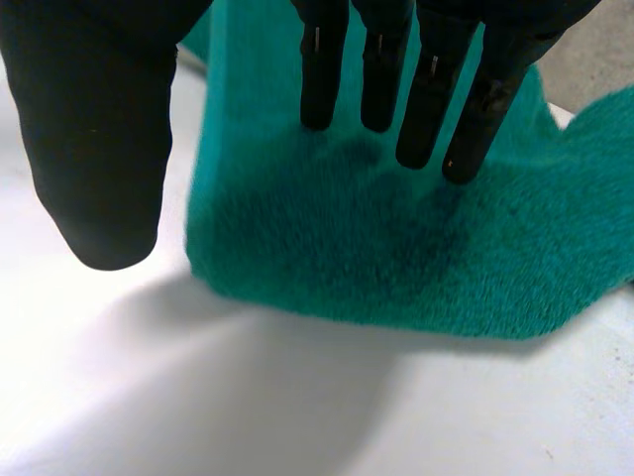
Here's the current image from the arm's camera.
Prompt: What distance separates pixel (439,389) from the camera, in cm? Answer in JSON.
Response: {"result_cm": 14.0}

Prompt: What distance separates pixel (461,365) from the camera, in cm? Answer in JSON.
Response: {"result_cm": 15.0}

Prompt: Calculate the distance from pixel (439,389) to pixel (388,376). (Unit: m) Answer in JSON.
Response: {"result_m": 0.018}

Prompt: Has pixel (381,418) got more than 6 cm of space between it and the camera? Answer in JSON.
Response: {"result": true}

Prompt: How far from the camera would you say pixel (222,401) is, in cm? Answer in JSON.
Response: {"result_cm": 12.8}

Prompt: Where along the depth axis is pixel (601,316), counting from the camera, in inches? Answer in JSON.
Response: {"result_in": 7.9}

